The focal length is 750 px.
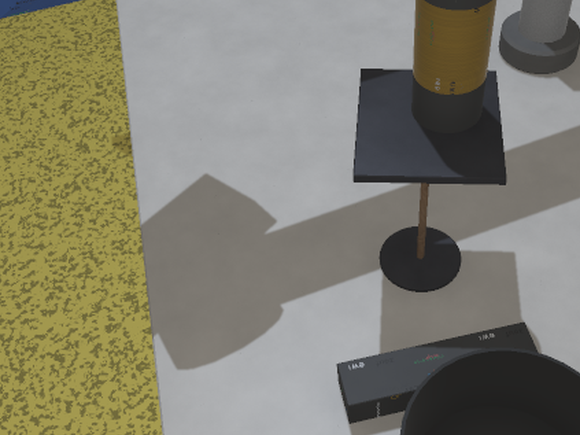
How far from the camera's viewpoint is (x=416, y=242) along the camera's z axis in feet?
2.573

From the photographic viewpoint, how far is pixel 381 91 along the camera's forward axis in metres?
0.666

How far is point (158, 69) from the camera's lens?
1032mm

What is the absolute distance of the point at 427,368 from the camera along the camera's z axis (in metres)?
0.652

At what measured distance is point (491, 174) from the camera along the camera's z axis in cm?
58.7

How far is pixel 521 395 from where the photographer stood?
2.067 ft
